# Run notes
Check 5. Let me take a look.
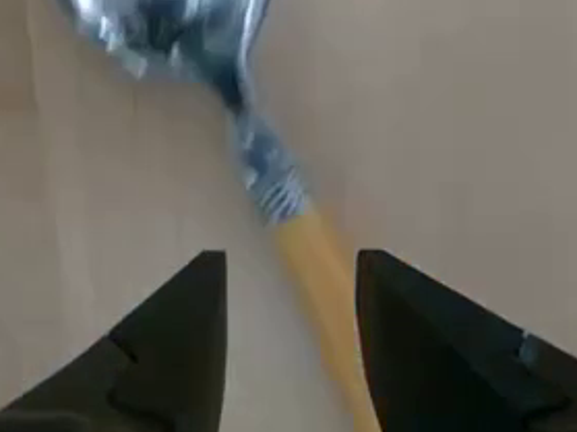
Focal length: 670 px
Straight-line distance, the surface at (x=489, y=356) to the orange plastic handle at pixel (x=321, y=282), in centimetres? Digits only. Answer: 8.8
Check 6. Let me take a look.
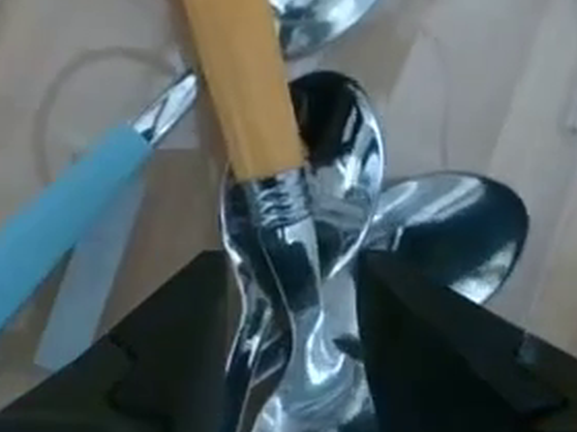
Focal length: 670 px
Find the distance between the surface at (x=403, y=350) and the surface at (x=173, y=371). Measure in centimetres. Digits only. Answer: 3.3
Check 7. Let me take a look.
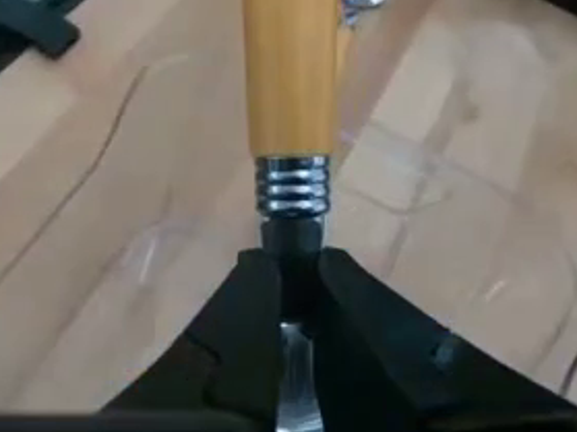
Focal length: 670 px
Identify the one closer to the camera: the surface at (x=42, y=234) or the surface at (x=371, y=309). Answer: surface at (x=371, y=309)
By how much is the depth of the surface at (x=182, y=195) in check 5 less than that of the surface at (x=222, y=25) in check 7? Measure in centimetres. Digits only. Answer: 24.8
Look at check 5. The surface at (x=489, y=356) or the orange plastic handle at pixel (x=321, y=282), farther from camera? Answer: orange plastic handle at pixel (x=321, y=282)
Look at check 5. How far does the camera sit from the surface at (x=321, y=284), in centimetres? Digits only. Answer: 16.0
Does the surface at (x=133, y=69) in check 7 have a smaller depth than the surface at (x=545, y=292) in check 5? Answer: No.
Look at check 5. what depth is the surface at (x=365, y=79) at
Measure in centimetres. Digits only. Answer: 14.9
